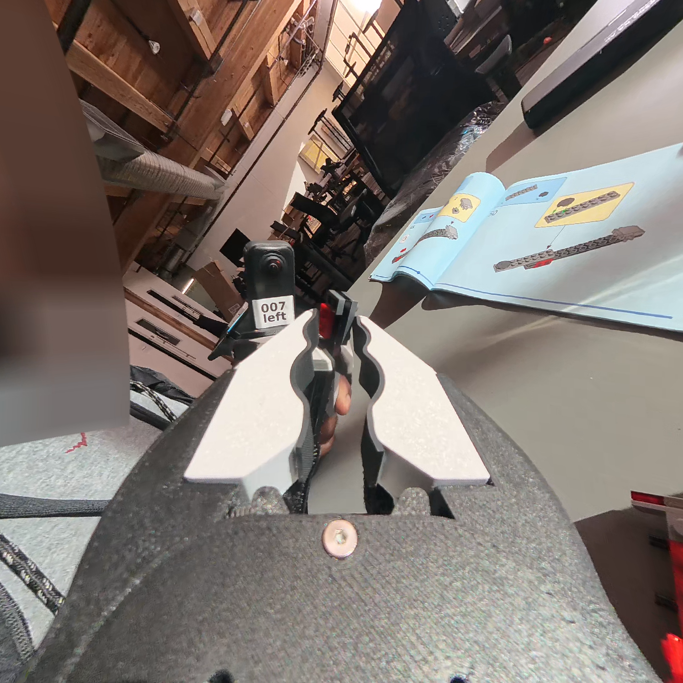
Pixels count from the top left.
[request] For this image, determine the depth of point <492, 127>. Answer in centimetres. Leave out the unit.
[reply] 42.4
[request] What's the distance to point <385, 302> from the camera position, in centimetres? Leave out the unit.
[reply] 36.6
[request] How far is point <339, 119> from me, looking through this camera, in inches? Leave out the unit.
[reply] 49.0
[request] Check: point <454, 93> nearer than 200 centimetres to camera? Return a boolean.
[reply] true
